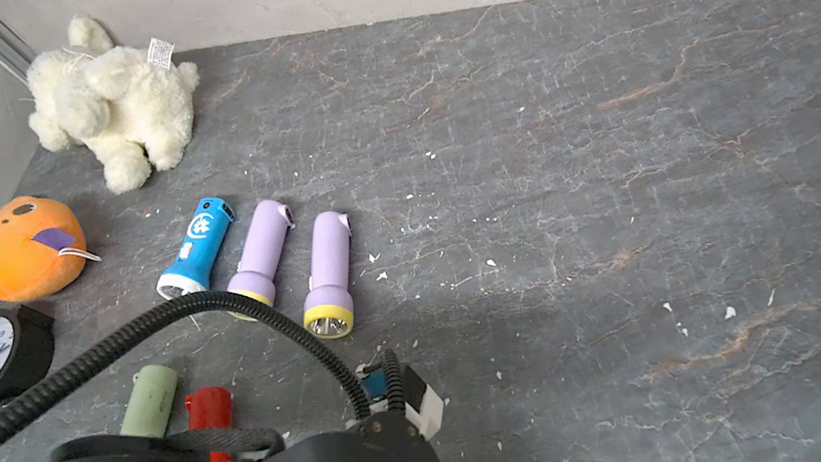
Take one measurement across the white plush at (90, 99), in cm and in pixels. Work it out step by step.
Physical size ≈ 21.3 cm
Endpoints: (28, 71), (186, 143)
Size in the image = √((186 − 28)² + (143 − 71)²) = 174 px
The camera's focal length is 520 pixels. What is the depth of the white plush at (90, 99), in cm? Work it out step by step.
Depth = focal length × physical size / size in the image = 520 × 21.3 / 174 = 63.7 cm
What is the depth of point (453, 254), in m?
0.510
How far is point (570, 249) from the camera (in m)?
0.480
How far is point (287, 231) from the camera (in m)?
0.564
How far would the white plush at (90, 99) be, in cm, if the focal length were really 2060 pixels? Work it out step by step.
Depth = focal length × physical size / size in the image = 2060 × 21.3 / 174 = 252.2 cm
